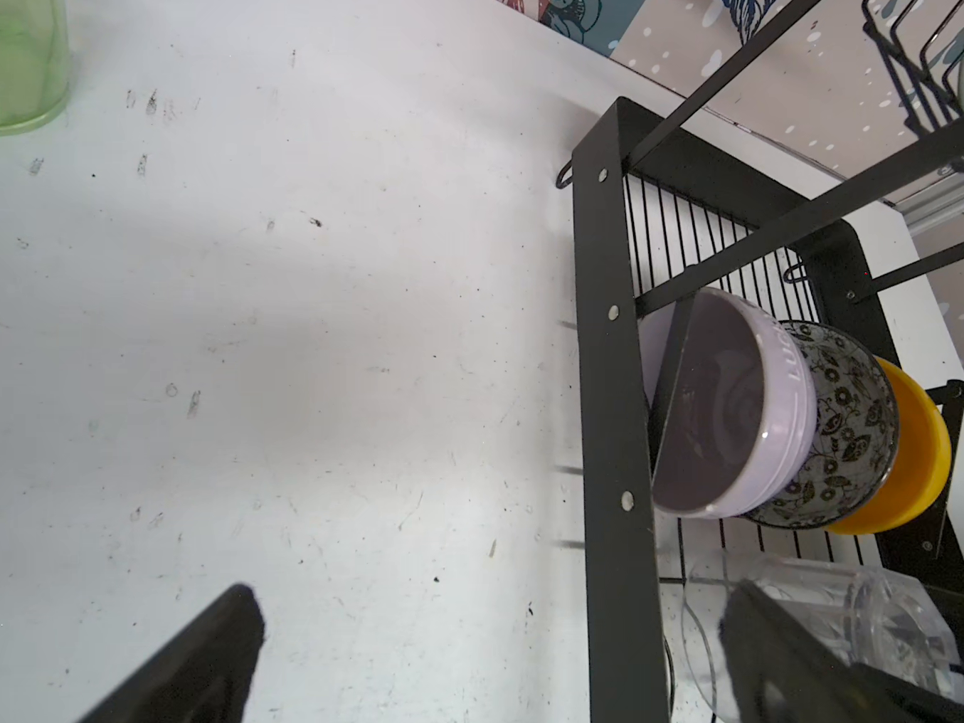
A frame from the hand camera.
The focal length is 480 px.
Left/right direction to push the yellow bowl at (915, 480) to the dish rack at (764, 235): left.
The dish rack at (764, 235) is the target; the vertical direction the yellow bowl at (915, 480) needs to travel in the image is up.
